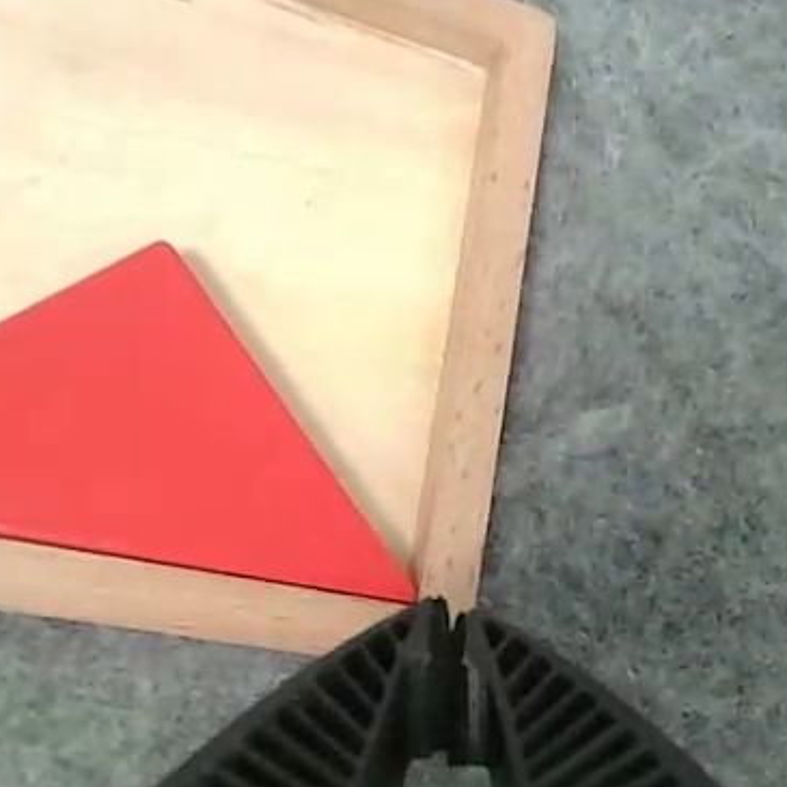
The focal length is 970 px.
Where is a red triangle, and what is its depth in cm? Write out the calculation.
Pixel: (117, 423)
Opposite edges: (107, 553), (159, 243)
Size in the image = sqrt((159 - 107)^2 + (553 - 243)^2) = 314 px
Real size ≈ 5.0 cm
Distance from the camera = focal length * real size / size in the image = 970 * 5.0 / 314 = 15.4 cm
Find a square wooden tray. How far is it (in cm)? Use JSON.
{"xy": [494, 285], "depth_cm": 17.7}
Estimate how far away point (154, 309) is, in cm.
14.9
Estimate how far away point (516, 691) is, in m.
0.12
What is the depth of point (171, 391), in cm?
14.7
